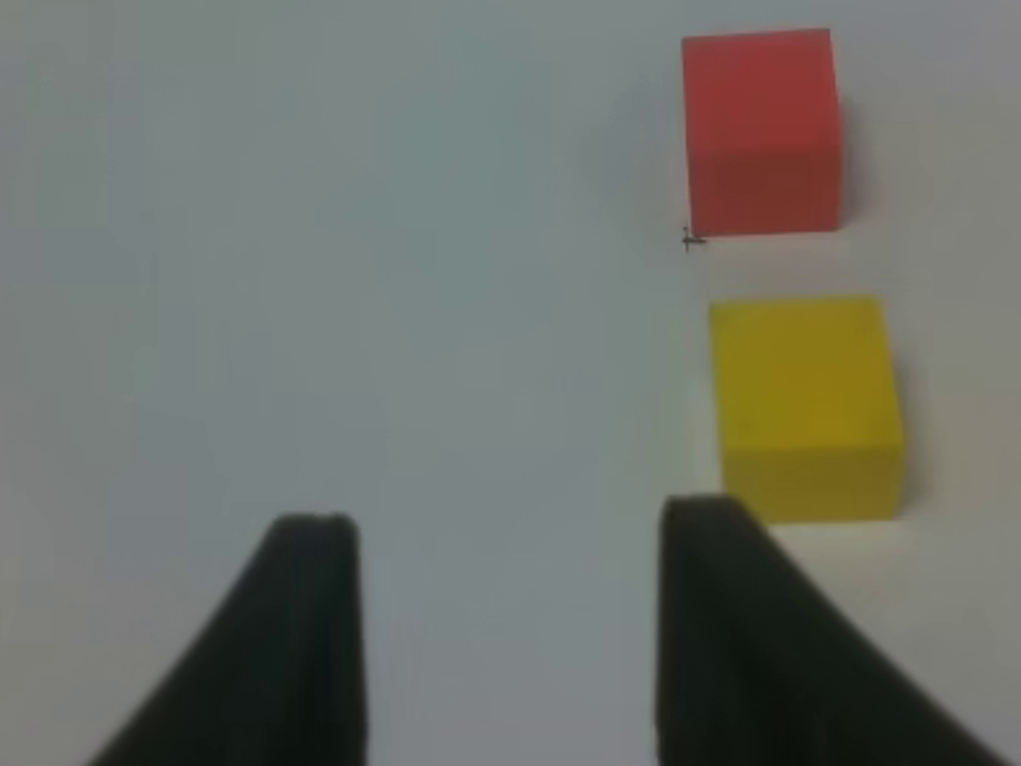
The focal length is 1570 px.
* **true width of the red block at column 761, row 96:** 1.5 in
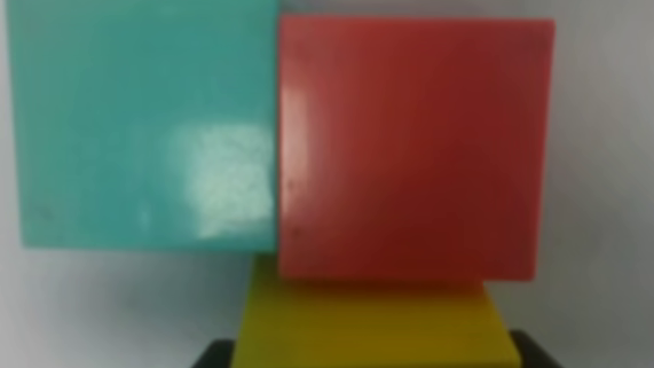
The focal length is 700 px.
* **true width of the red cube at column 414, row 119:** 1.6 in
